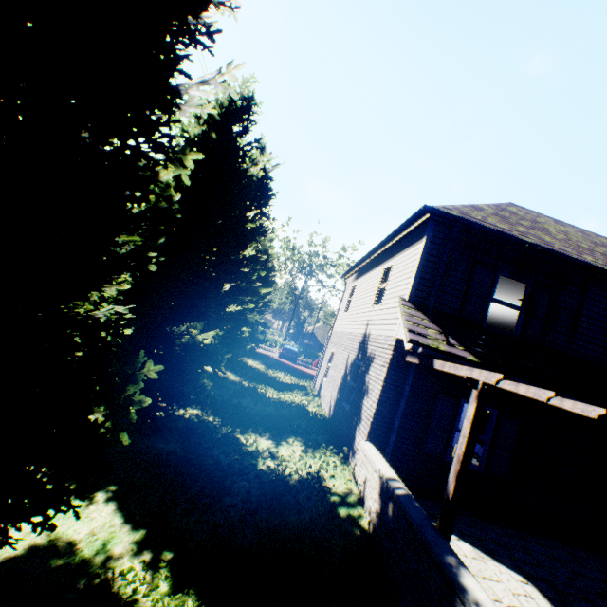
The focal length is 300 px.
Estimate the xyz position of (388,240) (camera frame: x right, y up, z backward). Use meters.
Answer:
(2.88, 2.14, -10.29)

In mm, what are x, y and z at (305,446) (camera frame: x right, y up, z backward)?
(65, -3943, -8383)

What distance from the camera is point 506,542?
652cm

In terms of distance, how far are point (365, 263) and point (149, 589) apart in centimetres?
1227

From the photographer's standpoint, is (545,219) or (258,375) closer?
(545,219)

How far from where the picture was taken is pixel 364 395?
339 inches

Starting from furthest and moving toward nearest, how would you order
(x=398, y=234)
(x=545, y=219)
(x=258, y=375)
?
(x=258, y=375) > (x=545, y=219) > (x=398, y=234)

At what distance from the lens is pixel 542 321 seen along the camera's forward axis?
26.3 ft

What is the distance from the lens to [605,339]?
8148 mm

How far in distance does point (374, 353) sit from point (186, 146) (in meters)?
7.00

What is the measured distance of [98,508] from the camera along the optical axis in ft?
17.5

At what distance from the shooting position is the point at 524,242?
771 centimetres

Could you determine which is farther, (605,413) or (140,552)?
(140,552)

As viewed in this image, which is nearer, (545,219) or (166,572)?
(166,572)

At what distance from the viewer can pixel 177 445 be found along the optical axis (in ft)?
26.6

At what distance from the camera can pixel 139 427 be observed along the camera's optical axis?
7.78 m

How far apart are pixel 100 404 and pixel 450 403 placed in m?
7.47

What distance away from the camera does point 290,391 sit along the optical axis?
15.4 m

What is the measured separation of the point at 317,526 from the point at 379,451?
2.46 meters

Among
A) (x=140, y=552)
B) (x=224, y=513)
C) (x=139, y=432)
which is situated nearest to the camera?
(x=140, y=552)

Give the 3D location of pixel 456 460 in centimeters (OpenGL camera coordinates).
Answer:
(227, -233, -450)

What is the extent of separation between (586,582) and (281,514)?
6.11 metres

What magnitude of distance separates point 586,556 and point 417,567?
637 cm
